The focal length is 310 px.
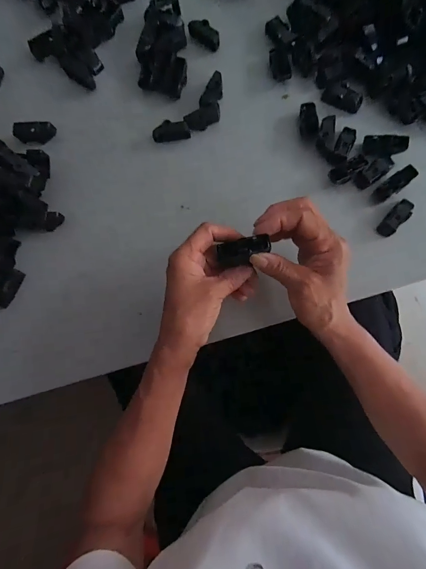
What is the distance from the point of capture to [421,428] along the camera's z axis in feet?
0.980

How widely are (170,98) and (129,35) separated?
0.121 meters

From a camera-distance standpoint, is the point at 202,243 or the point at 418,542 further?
the point at 202,243

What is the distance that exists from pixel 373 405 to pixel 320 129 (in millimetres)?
312

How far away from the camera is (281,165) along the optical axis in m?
0.375

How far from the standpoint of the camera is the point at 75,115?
413 millimetres

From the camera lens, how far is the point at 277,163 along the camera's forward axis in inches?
14.78

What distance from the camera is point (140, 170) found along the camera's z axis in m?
0.393

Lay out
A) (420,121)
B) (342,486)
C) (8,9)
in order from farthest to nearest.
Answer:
1. (8,9)
2. (420,121)
3. (342,486)

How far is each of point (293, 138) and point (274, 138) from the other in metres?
0.023

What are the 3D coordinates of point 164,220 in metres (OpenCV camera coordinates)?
(-0.060, -0.080, 0.389)

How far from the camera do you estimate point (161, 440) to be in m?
0.323

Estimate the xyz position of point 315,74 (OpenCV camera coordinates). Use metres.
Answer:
(0.124, -0.255, 0.383)

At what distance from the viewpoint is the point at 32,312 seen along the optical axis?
1.293 feet

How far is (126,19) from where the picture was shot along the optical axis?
427 millimetres

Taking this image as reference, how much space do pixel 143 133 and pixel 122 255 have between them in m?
0.157

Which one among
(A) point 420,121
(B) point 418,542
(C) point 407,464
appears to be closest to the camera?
(B) point 418,542

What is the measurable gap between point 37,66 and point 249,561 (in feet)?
1.974

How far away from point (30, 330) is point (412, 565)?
0.421m

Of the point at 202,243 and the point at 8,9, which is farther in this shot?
the point at 8,9

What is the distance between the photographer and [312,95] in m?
0.380

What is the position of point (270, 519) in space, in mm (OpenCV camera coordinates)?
(42, 172, 230)

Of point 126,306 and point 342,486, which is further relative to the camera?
point 126,306
